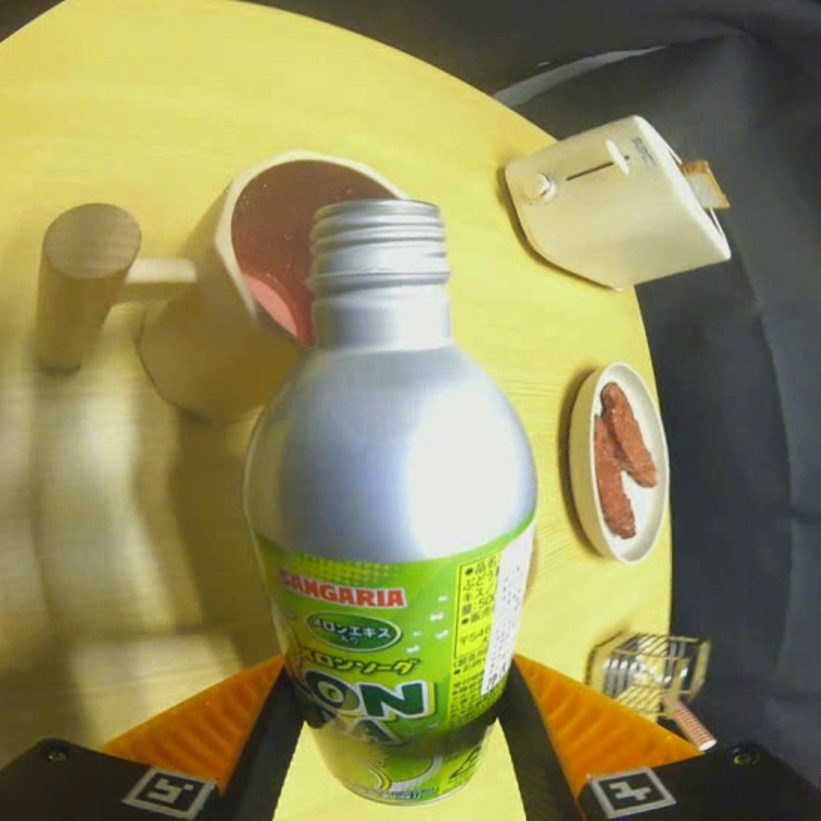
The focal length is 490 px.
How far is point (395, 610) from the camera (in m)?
0.087
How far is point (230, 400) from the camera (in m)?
0.203
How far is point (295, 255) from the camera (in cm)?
22.3
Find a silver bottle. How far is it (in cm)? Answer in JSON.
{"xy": [391, 456], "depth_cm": 8.0}
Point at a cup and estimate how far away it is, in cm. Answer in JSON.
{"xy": [249, 292], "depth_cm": 13.3}
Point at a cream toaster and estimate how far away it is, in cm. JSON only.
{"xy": [614, 203], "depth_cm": 33.3}
